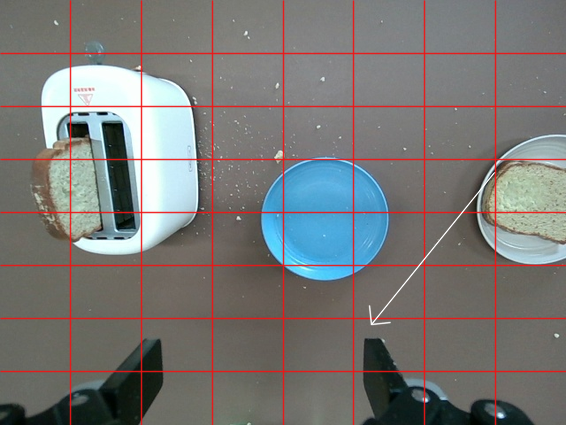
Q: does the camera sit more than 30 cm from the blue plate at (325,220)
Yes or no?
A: Yes.
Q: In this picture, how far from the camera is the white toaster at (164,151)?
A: ~41.8 cm.
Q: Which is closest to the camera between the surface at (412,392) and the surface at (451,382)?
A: The surface at (412,392).
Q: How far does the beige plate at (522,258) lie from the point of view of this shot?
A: ~54.5 cm.
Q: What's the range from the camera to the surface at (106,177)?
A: ~40.2 cm.
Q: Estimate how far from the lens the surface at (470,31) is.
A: ~48.3 cm.
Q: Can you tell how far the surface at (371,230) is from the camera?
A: ~54.9 cm.
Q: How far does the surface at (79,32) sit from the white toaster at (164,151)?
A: ~27.2 cm.
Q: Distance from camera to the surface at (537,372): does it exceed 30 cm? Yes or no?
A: Yes.
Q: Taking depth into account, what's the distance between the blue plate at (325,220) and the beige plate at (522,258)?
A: ~32.1 cm.
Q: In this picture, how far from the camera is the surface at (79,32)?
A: ~51.2 cm.
